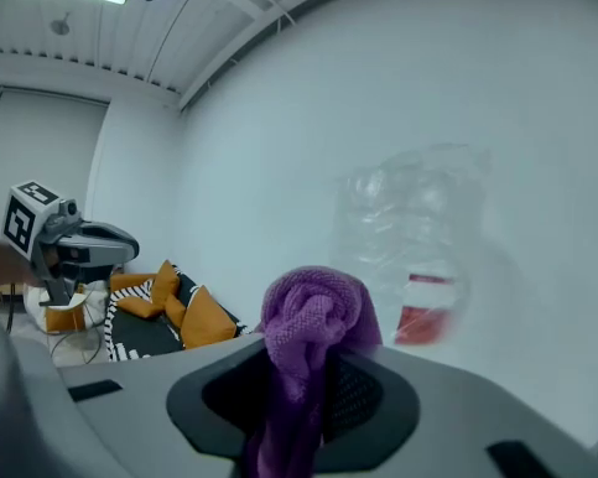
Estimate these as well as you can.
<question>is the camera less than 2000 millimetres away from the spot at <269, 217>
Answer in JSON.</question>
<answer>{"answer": true}</answer>
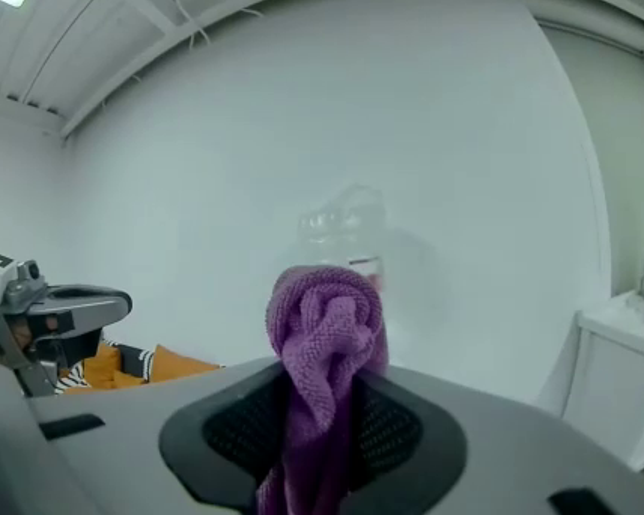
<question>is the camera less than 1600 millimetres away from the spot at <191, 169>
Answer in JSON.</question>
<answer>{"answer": true}</answer>
